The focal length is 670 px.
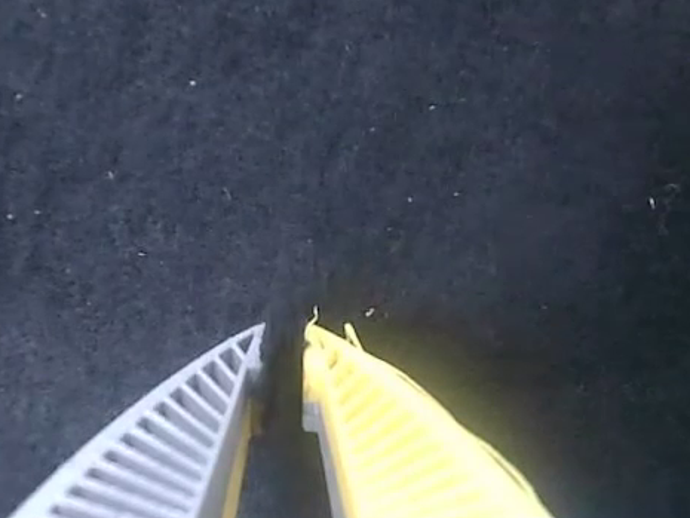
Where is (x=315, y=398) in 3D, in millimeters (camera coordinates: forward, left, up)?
(112, 5, -23)

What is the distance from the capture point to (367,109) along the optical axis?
0.445 feet

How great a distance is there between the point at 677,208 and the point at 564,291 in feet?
0.092

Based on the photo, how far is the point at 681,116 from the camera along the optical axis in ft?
0.446

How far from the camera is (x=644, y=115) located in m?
0.136

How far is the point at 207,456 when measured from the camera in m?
0.095

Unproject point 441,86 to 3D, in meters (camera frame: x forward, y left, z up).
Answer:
(0.136, -0.019, 0.035)

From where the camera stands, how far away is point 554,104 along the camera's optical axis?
136mm

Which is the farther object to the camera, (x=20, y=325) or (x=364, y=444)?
(x=20, y=325)

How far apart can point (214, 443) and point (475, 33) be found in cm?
9.3

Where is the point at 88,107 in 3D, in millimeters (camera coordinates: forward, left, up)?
(136, 52, 30)

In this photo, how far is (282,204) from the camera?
13.5 cm

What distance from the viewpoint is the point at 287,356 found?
13.4 centimetres

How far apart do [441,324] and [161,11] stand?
0.278ft

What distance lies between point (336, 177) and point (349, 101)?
1.6 cm

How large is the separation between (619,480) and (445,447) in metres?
0.059

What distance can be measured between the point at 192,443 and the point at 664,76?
11.4cm

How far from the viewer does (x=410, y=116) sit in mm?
136

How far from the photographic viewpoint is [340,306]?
134 mm

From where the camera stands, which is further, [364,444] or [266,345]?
[266,345]
